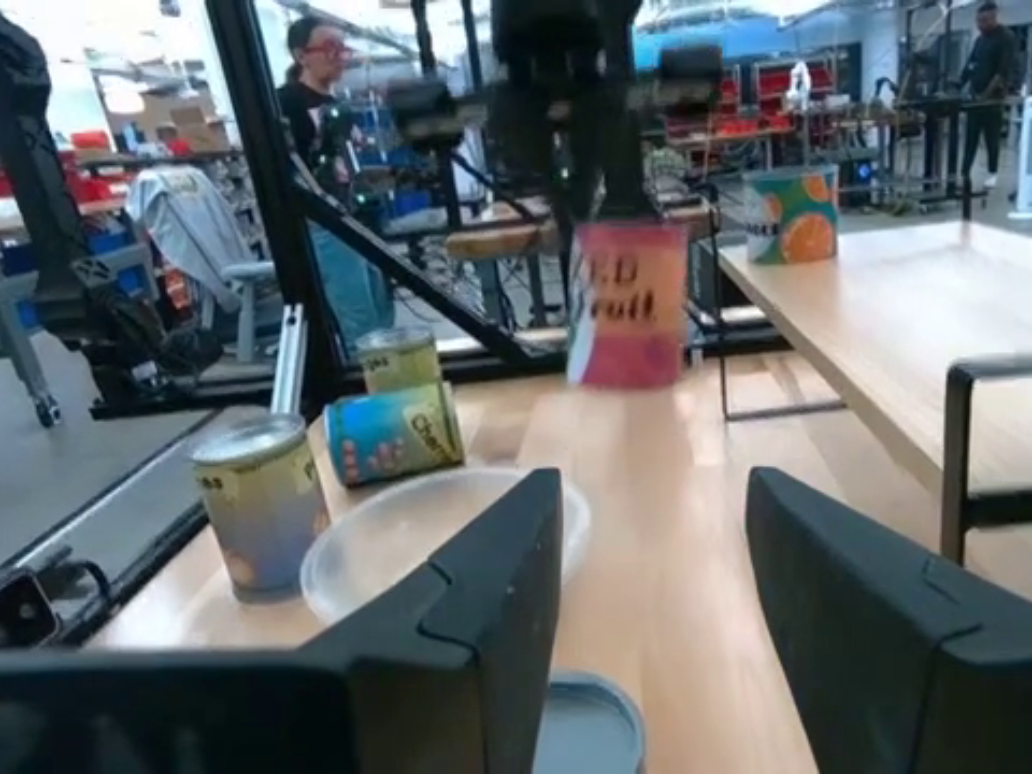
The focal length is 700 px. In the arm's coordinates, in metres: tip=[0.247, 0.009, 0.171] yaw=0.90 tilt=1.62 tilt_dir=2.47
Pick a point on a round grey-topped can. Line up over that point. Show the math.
Round grey-topped can: at (570, 734)
Going straight down, the gripper lands: below the image
Error right in the image ≈ -0.036 m
Error up in the image ≈ 0.089 m
Image right, in the arm's axes = (cos(yaw), sin(yaw)) = (cos(0.90), sin(0.90)) = (0.622, 0.783)
Image up, in the arm's axes = (-sin(yaw), cos(yaw)) = (-0.783, 0.622)
Move = error right × image right + error up × image up = -0.036 × (0.622, 0.783) + 0.089 × (-0.783, 0.622) = (-0.092, 0.027) m
Goal = tip + move = (0.247, 0.009) + (-0.092, 0.027) = (0.155, 0.036) m
Length of the move = √((-0.092)² + 0.027²) = 0.096 m
Lined up before moving (within 0.02 m)? 0.096 ≥ 0.02, so no
